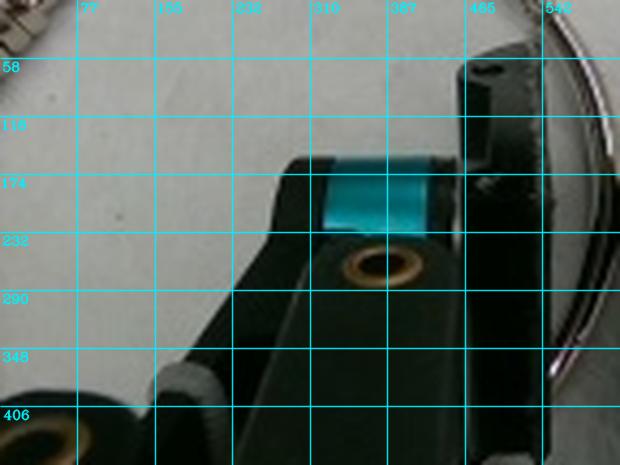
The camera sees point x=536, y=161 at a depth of 7.6 cm.
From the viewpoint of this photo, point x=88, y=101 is 12.9 cm away.
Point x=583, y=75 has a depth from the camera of 11.2 cm.
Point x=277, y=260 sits 8.0 cm from the camera.
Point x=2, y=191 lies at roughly 12.6 cm from the camera.
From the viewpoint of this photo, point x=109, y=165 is 12.4 cm away.
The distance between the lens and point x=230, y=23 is 12.9 cm.
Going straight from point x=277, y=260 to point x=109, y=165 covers 5.0 cm.
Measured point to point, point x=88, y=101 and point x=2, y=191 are 1.5 cm apart.
